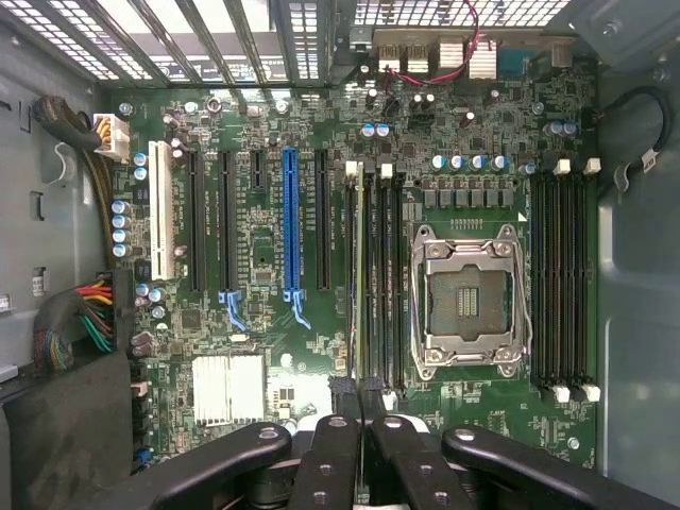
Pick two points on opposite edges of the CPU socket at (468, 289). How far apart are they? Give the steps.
Actual span ≈ 8.3 cm
Edges: (467, 239), (471, 364)
Apparent span = sqrt((471 - 467)^2 + (364 - 239)^2) = 125 px
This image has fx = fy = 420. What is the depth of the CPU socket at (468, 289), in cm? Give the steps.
Depth = focal length * actual span / apparent span = 420 * 8.3 / 125 = 27.9 cm
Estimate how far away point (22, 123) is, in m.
0.200
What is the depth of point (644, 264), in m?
0.247
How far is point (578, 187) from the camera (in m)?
0.276
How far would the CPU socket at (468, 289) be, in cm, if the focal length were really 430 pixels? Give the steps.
Depth = focal length * actual span / apparent span = 430 * 8.3 / 125 = 28.6 cm
